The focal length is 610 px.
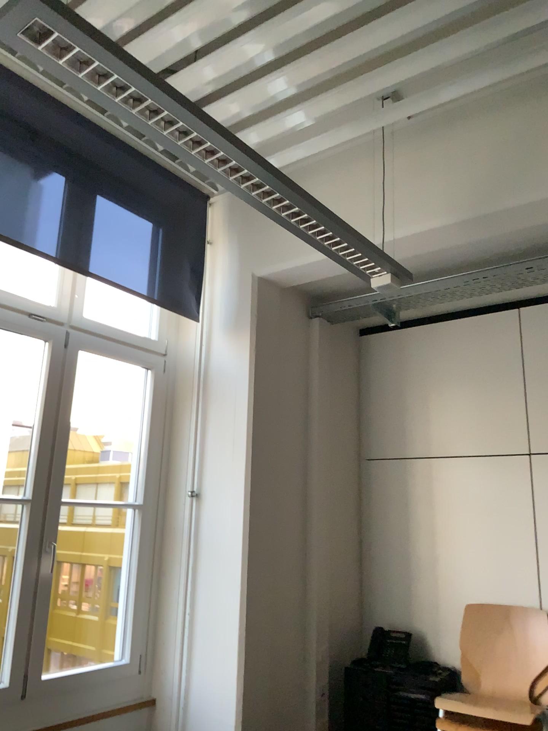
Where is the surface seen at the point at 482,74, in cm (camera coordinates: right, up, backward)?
(78, 105, -225)

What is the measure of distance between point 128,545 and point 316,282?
1.72 metres

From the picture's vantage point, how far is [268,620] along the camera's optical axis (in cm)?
300

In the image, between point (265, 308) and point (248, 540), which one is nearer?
point (248, 540)

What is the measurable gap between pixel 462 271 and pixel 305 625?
77.8 inches

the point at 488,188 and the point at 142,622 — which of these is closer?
the point at 488,188

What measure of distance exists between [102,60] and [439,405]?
9.22 ft

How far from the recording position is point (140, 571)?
3.09 m

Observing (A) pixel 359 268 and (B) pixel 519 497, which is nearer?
(A) pixel 359 268

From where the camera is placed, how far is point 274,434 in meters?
3.24

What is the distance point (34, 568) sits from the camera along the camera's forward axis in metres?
2.51

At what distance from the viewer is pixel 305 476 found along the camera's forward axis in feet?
11.0

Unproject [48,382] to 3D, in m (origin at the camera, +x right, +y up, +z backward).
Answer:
(-1.02, -0.11, -2.78)

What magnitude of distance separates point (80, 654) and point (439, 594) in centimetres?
203

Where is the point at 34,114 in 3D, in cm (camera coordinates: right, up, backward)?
(-111, 113, -283)

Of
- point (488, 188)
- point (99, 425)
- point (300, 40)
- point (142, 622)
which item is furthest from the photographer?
point (99, 425)

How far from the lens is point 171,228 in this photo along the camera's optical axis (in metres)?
3.51

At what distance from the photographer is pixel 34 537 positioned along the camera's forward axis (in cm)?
258

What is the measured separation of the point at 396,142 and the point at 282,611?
2348 millimetres

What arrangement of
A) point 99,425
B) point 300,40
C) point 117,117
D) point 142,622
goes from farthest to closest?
point 99,425, point 142,622, point 300,40, point 117,117

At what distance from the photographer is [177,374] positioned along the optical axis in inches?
130

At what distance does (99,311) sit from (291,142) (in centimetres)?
127

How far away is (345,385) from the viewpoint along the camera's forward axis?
373 centimetres
